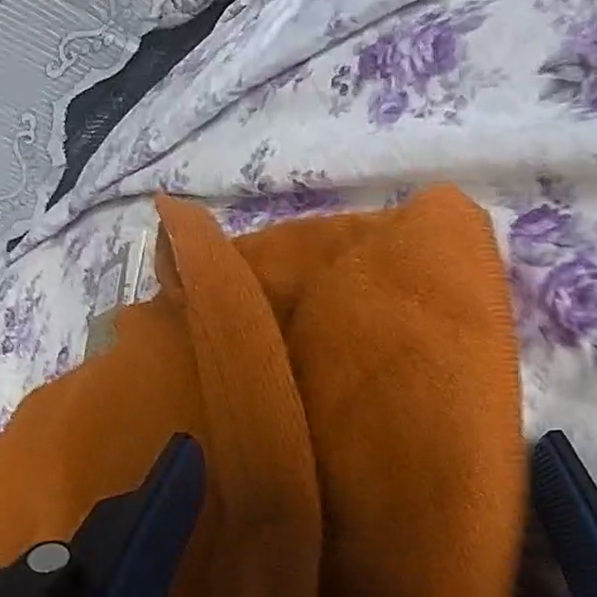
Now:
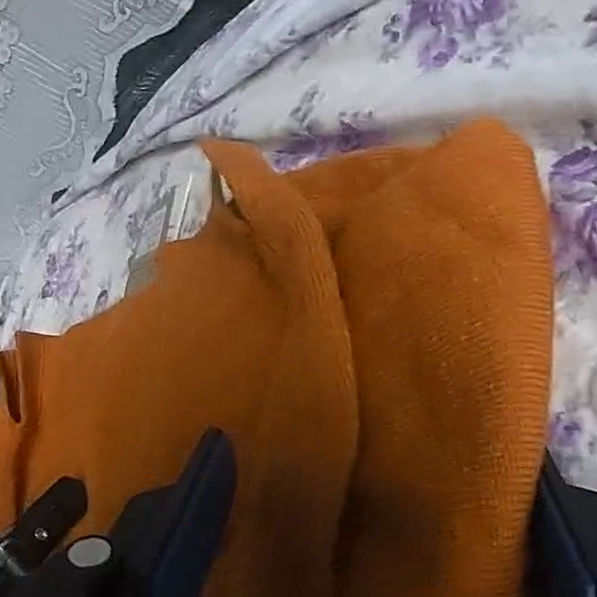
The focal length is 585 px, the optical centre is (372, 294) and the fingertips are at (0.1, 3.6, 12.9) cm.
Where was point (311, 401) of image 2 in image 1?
[272, 482]
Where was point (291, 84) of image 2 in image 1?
[241, 138]
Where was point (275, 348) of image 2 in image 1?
[231, 427]
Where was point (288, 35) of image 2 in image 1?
[235, 86]
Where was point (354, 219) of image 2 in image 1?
[309, 291]
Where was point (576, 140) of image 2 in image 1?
[535, 198]
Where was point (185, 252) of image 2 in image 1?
[142, 315]
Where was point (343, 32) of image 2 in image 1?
[291, 83]
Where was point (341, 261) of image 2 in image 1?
[295, 337]
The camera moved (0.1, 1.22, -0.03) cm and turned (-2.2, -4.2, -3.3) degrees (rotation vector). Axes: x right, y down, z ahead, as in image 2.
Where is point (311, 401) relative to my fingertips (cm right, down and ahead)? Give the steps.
Same point in image 1: (272, 482)
Lens distortion: too large to triangulate
Estimated depth ~ 12.6 cm
Right of the camera = (x - centre x) * depth / focal length = (311 - 372) * 12.6 / 585 = -1.3 cm
Down from the camera = (y - centre y) * depth / focal length = (401 - 294) * 12.6 / 585 = 2.3 cm
From the fingertips = (right, down, depth) - fingertips = (-1.3, 2.3, 12.6) - (0.1, 3.6, 12.9) = (-1.4, -1.3, -0.3) cm
Between the fingers? maybe
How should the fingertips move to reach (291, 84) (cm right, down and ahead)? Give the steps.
Same point in image 1: (241, 138)
Lens distortion: too large to triangulate
Estimated depth ~ 23.6 cm
Right of the camera ~ -3.4 cm
Down from the camera ~ -8.9 cm
From the fingertips = (right, down, depth) - fingertips = (-3.4, -8.9, 23.6) - (0.1, 3.6, 12.9) = (-3.5, -12.5, 10.7) cm
Between the fingers? no
